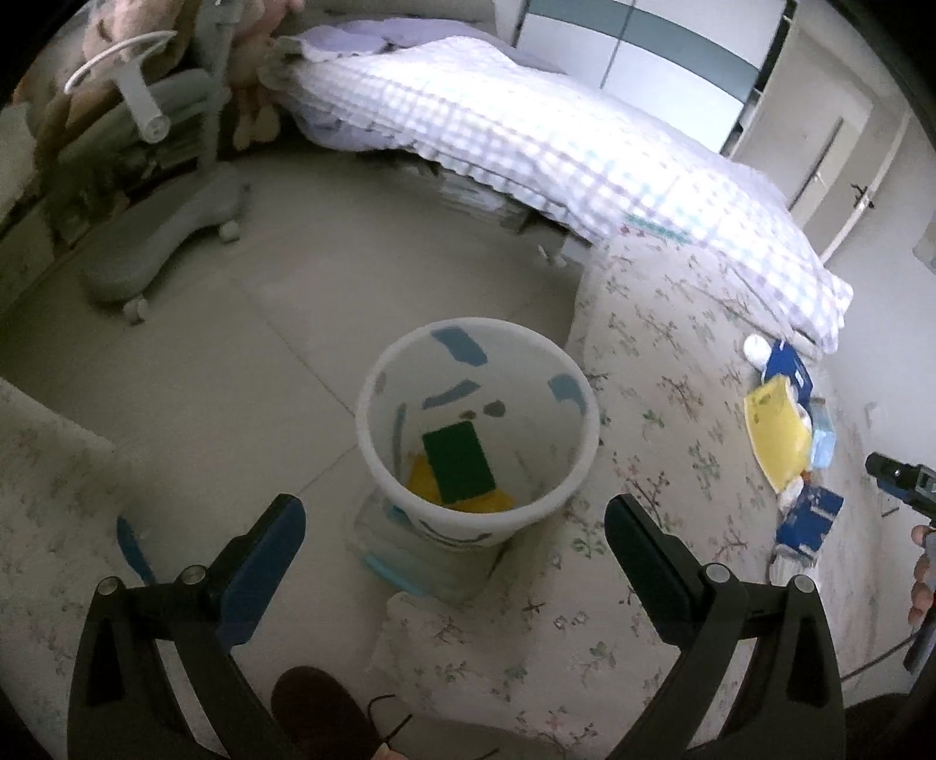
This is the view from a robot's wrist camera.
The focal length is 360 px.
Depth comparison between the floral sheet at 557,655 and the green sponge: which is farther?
green sponge
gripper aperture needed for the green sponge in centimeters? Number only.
5.7
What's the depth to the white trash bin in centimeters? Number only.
36.5
